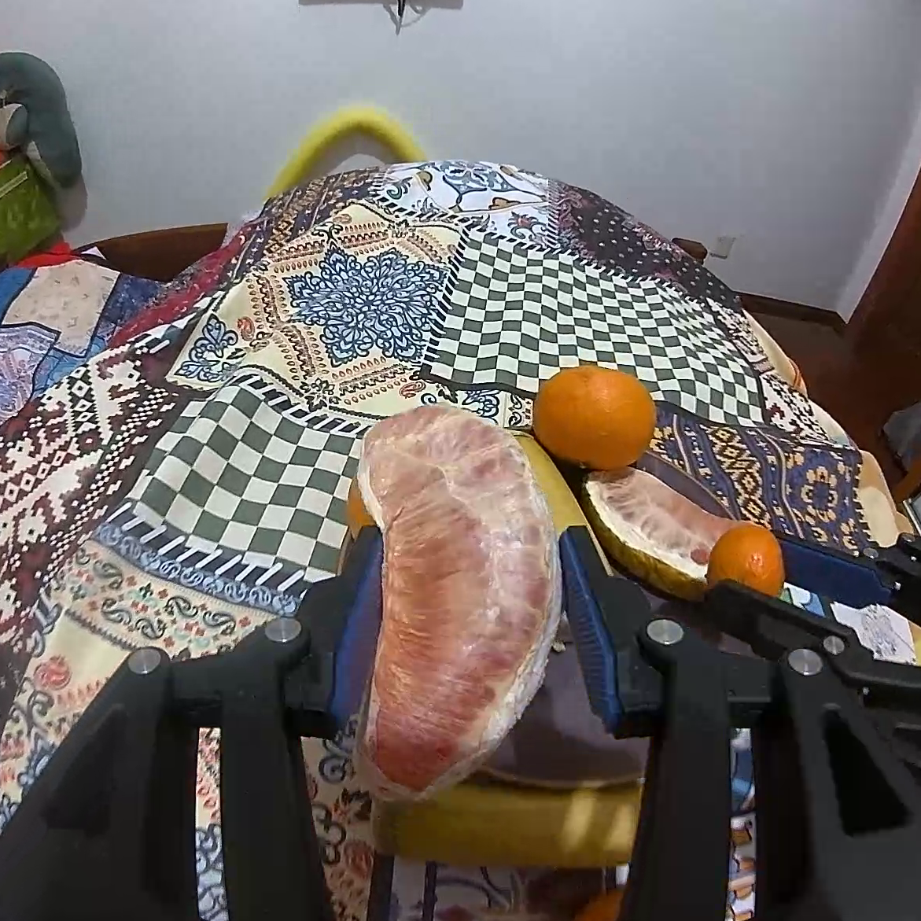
Input: Which side of the image, right or left, is nearer to the patterned cloth at (x=159, y=500)?
Output: left
Input: If this photo were rotated a quarter turn clockwise, which part would the patterned cloth at (x=159, y=500) end up in, bottom or top?
Output: top
